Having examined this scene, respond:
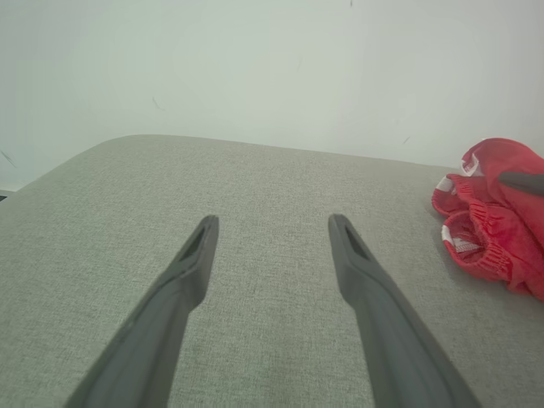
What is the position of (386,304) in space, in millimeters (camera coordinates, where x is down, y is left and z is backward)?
(26, -30, -70)

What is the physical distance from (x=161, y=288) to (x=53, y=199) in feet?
1.082

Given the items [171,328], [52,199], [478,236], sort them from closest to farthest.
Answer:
[171,328] → [478,236] → [52,199]

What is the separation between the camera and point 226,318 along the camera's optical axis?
7.87 inches

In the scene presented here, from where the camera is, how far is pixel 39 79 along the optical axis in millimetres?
638

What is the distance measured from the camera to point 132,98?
64.8cm

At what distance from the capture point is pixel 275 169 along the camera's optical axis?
15.53 inches

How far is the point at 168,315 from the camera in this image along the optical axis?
67 mm

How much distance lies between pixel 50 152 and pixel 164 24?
476 millimetres

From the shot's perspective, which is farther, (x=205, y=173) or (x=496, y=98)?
(x=496, y=98)

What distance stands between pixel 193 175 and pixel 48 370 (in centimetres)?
24.9

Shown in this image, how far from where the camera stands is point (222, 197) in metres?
0.319

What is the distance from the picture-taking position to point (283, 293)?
21.9cm

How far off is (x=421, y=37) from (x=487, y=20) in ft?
0.408

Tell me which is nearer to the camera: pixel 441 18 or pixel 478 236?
pixel 478 236

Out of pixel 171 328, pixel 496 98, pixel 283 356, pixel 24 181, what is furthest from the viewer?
pixel 24 181

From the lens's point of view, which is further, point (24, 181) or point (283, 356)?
point (24, 181)

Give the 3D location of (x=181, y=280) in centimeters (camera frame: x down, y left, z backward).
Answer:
(2.1, 2.5, -7.5)

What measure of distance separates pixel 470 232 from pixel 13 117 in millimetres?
1000

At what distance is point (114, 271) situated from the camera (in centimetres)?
22.5

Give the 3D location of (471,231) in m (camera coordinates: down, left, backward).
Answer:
(0.026, -0.187, -0.250)

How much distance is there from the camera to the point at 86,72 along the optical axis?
625mm

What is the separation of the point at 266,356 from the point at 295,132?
0.556 m
